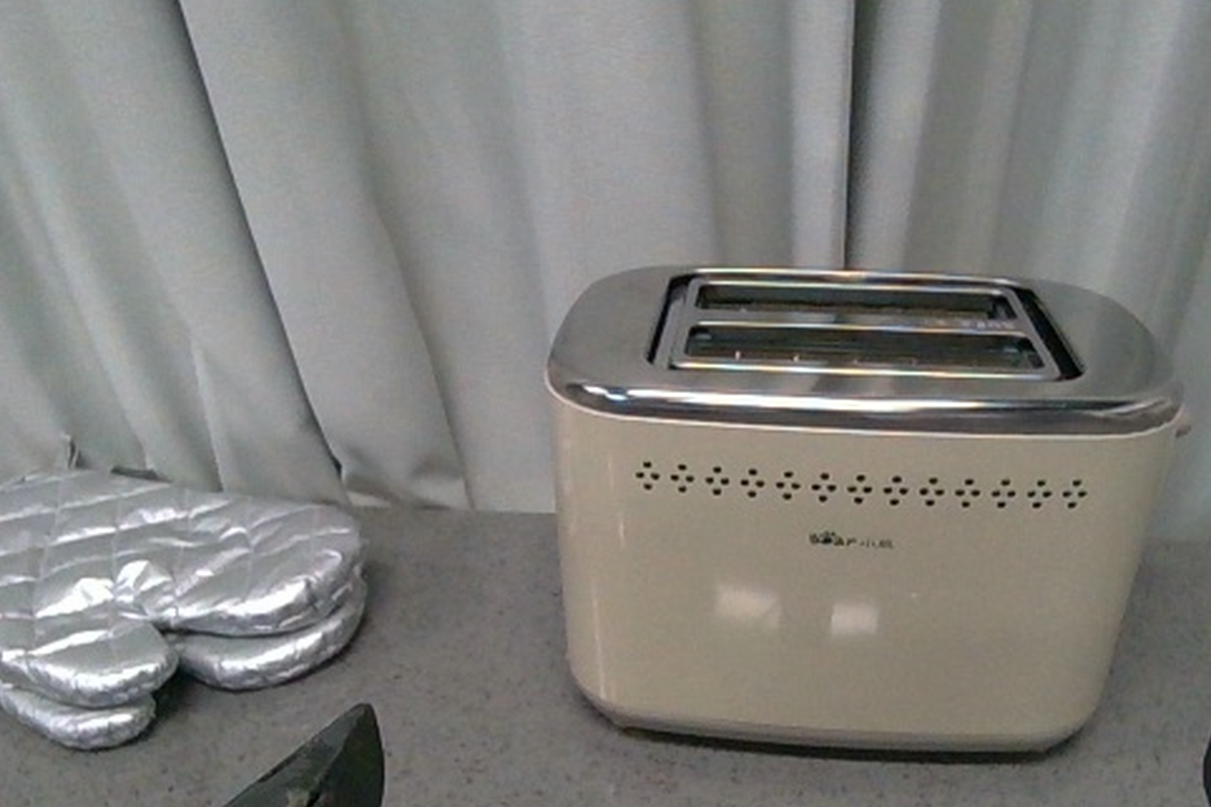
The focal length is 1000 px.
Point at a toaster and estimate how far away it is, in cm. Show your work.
Location: (865, 524)
Edges: (558, 499), (1148, 521)
Apparent size = sqrt((1148 - 558)^2 + (521 - 499)^2) = 590 px
Physical size ≈ 23.4 cm
Distance from the camera = focal length * physical size / apparent size = 1000 * 23.4 / 590 = 39.7 cm
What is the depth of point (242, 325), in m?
0.577
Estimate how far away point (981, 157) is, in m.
0.562
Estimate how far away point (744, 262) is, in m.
0.582
